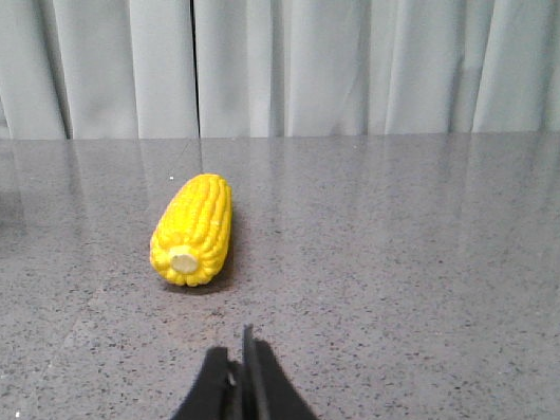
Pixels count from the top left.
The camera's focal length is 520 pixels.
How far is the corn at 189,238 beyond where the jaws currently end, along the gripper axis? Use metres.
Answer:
0.208 m
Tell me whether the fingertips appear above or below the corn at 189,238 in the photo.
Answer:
below
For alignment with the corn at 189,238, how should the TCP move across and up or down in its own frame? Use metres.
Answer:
0.030 m left, 0.042 m down
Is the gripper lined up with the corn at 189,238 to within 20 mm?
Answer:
no
